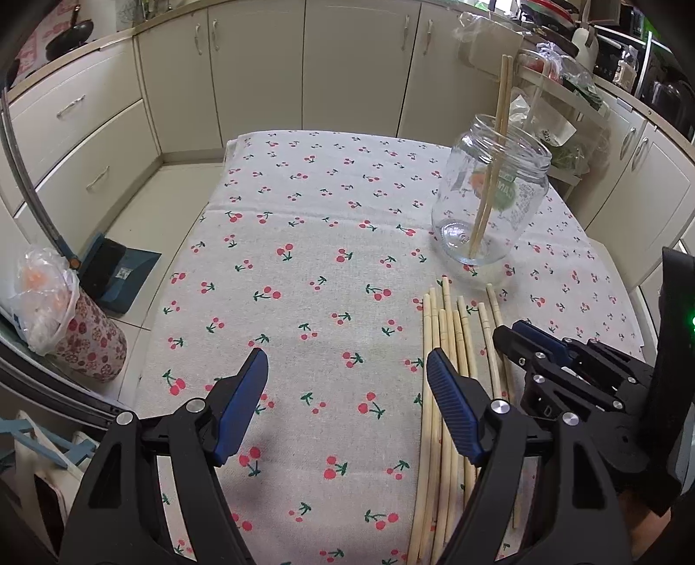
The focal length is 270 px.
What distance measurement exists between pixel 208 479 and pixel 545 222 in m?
0.41

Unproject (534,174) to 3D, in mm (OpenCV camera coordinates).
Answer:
(131, -75, 141)

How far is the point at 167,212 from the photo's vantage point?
2.795 feet

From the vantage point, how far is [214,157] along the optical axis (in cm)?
104.6

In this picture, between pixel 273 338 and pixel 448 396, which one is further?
pixel 273 338

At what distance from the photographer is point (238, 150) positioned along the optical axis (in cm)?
31.7

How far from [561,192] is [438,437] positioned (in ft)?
3.73

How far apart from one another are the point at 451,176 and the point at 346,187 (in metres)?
0.12

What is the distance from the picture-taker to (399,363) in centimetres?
16.5

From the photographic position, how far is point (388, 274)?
0.684ft

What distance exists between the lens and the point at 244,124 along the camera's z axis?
91.4cm

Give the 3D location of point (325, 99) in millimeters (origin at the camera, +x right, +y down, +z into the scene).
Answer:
(-74, -679, 822)

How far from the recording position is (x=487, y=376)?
16.2 cm

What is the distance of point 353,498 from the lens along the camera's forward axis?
0.11 metres

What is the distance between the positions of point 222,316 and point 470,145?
0.697ft

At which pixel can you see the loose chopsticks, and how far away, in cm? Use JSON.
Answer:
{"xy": [452, 343], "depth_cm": 17.3}

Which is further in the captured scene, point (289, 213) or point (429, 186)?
point (429, 186)

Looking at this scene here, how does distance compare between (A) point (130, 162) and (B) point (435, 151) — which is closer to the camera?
(B) point (435, 151)
